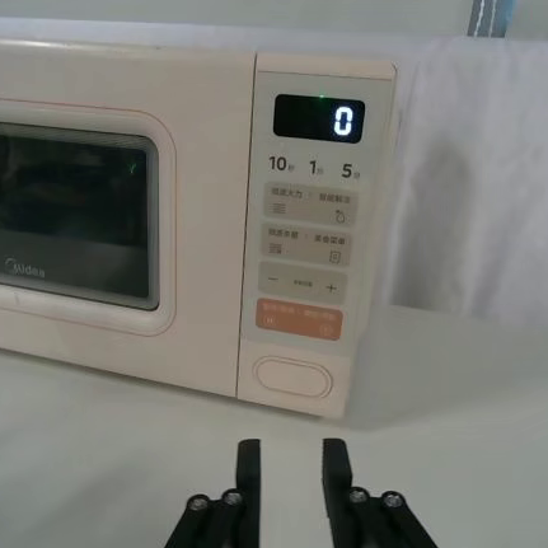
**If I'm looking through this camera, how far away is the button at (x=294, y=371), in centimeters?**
35.6 centimeters

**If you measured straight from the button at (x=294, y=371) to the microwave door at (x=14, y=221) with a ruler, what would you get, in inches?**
9.3 inches

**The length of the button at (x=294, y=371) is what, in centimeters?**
5.5 centimeters

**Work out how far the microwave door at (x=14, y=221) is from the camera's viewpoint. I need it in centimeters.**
37.3 centimeters

